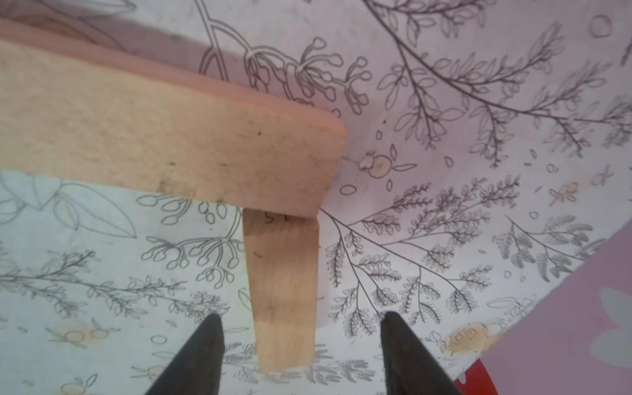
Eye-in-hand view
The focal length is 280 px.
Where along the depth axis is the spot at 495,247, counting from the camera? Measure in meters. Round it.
approximately 0.15 m

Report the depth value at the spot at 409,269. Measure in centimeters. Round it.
approximately 14 cm

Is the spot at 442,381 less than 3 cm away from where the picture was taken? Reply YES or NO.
NO

